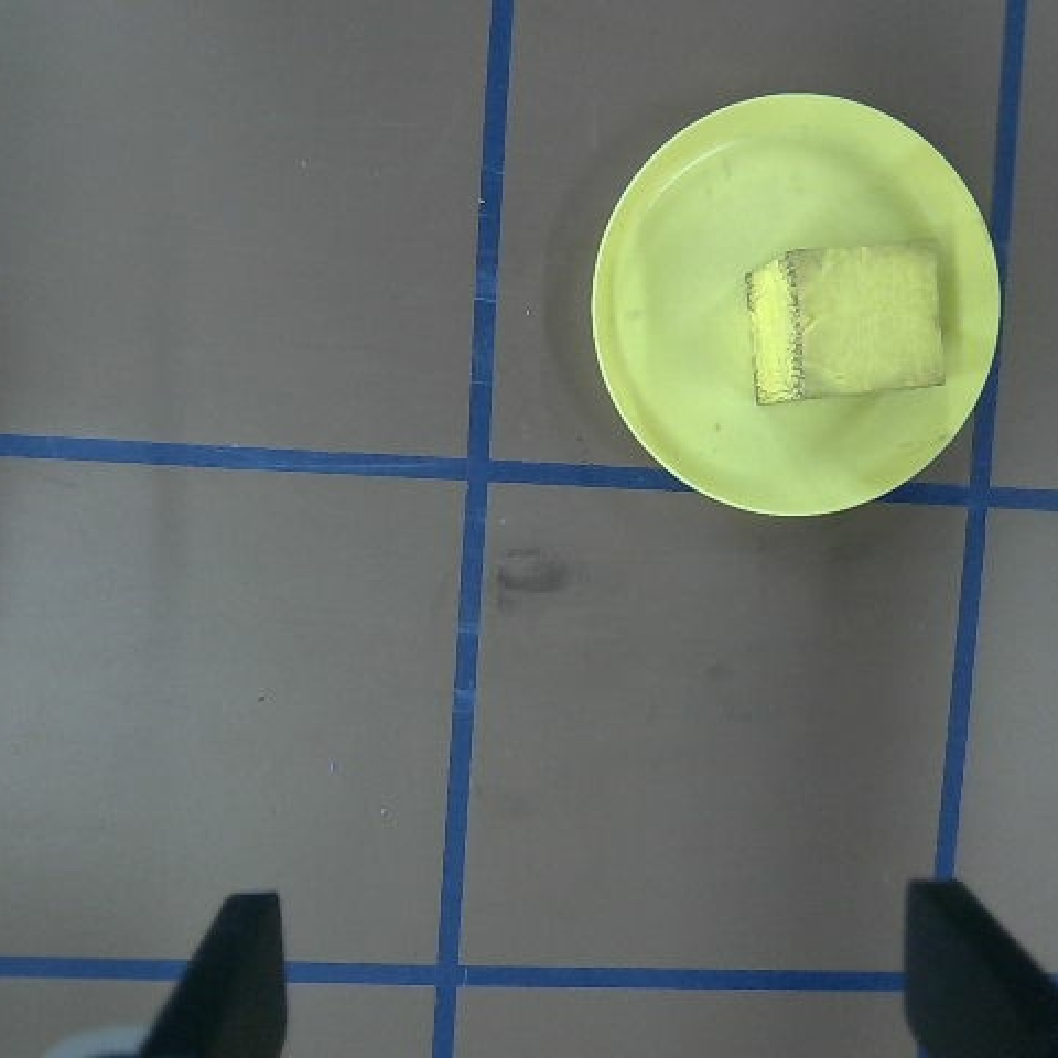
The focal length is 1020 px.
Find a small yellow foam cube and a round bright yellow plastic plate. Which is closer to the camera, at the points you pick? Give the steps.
Small yellow foam cube: pixel (851, 325), depth ~ 40.9 cm
Round bright yellow plastic plate: pixel (682, 375), depth ~ 46.5 cm
Comparison: 40.9 < 46.5
Answer: small yellow foam cube
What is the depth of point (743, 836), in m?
0.487
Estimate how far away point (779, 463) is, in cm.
46.8
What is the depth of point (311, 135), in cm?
44.8
